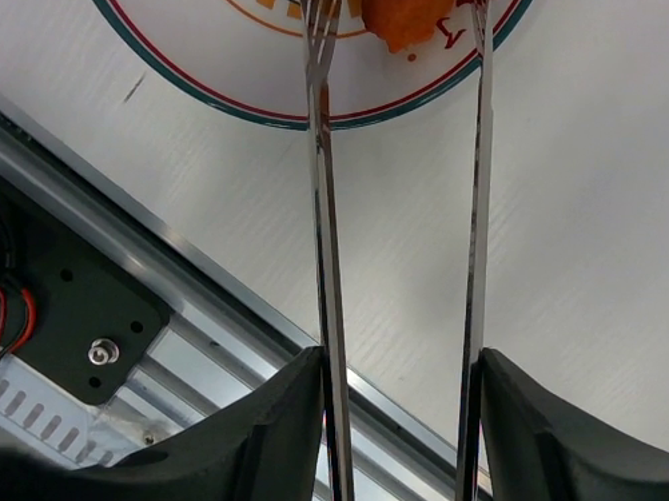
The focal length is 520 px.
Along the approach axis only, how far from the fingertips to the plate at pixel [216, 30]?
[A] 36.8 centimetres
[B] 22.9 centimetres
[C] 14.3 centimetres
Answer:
C
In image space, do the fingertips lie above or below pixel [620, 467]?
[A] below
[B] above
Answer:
B
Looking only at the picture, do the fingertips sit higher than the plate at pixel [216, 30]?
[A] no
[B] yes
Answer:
A
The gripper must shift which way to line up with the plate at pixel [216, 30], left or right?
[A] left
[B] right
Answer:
A
